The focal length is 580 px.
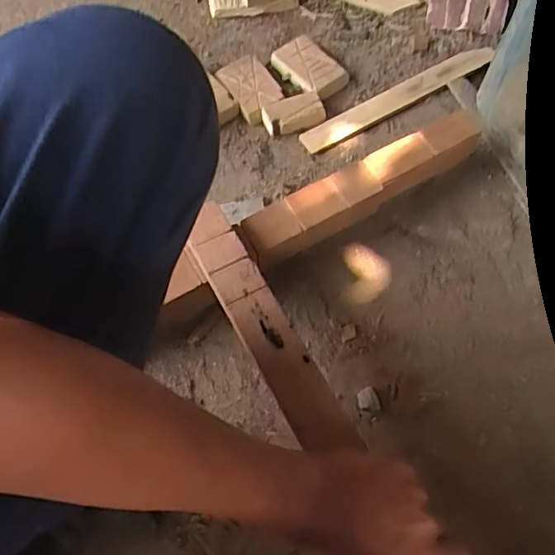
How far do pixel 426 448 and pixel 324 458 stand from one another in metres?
0.202

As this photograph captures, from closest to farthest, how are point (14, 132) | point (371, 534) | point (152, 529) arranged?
point (14, 132) → point (371, 534) → point (152, 529)

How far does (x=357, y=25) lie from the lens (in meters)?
0.776

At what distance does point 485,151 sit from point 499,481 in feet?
1.169

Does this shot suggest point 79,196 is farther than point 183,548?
No

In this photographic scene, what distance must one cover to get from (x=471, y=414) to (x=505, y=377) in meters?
0.052

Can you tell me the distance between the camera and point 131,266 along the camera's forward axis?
312 mm

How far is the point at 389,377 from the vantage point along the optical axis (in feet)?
1.847

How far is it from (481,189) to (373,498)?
42.7 cm

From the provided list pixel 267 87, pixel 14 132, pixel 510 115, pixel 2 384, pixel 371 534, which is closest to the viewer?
pixel 2 384

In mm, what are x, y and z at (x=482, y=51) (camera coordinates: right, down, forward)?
(255, -280, 715)

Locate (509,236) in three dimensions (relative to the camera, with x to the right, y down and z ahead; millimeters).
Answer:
(250, -44, 621)

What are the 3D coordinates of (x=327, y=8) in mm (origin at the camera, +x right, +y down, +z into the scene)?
(69, -371, 794)

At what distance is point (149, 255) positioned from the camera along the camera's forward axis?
31.5 centimetres

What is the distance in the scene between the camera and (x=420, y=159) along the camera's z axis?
23.27 inches

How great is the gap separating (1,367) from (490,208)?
1.879 ft

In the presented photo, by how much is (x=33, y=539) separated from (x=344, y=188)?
1.322 ft

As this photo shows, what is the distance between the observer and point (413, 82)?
71.3cm

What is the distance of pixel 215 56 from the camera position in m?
0.789

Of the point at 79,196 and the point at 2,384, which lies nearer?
the point at 2,384

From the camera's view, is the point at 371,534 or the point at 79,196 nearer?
the point at 79,196

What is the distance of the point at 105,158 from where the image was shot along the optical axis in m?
0.268

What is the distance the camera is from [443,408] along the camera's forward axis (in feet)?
1.800
